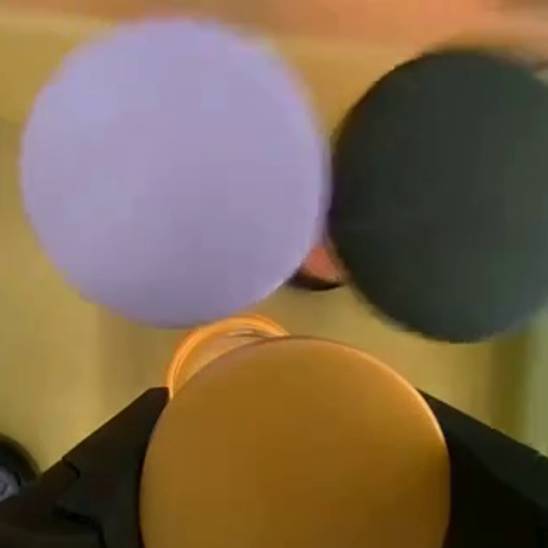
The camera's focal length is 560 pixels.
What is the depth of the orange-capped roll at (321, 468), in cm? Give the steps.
True size: about 4.2 cm
Opposite edges: (144, 468), (448, 468)
Size in the image = 448 - 144 = 304 px
Depth = focal length * true size / size in the image = 560 * 4.2 / 304 = 7.7 cm
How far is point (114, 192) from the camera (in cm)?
7.9
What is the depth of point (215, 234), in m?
0.081
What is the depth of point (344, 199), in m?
0.085
